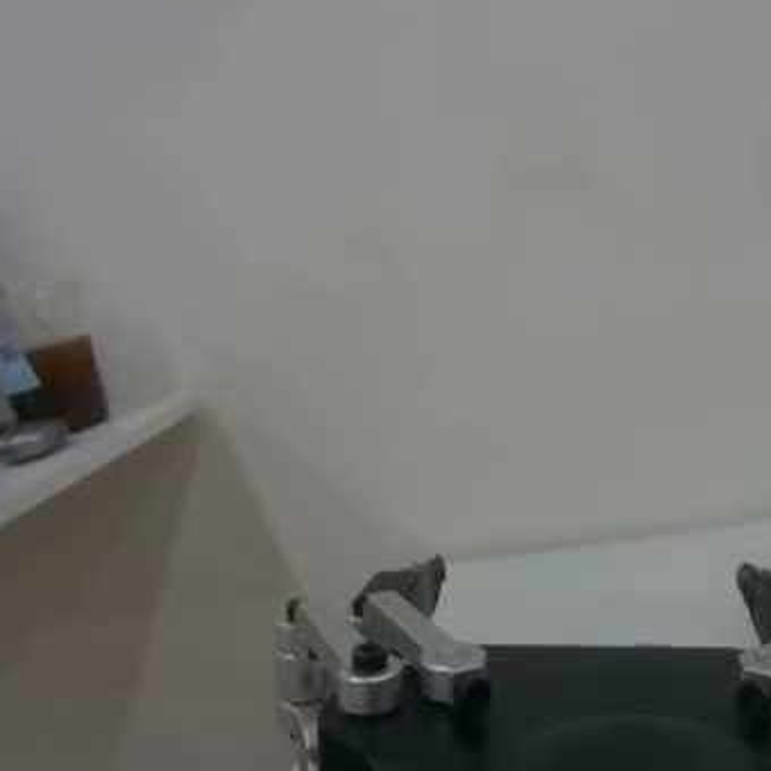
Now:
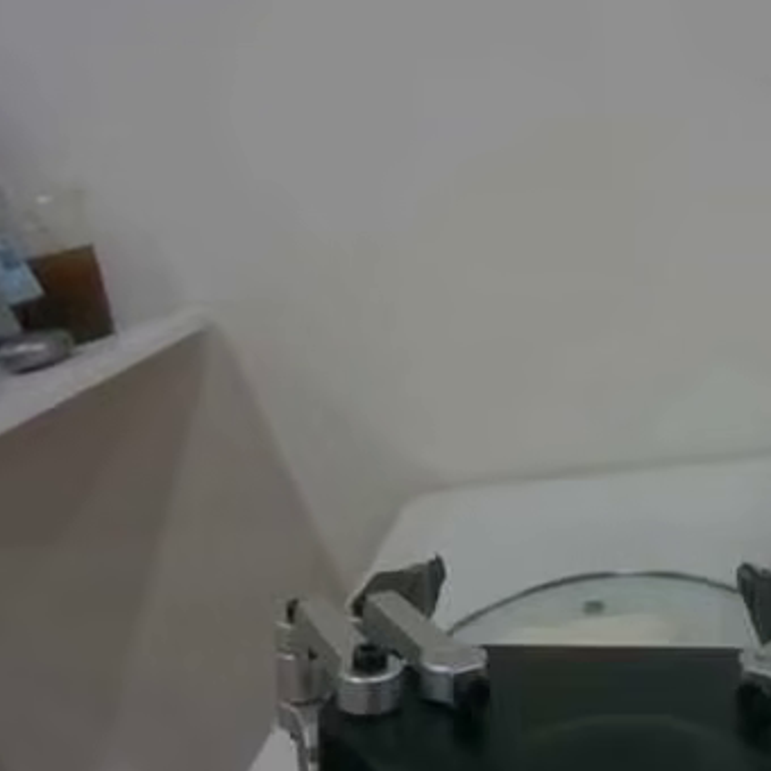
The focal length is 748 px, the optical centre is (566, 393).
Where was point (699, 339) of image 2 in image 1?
[682, 411]
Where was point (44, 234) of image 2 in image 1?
[42, 327]
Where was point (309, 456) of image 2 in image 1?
[302, 535]
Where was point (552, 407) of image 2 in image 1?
[541, 480]
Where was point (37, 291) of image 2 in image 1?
[34, 382]
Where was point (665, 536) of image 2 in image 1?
[655, 610]
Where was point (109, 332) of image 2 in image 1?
[104, 418]
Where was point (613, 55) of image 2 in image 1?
[589, 145]
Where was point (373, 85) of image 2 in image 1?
[360, 177]
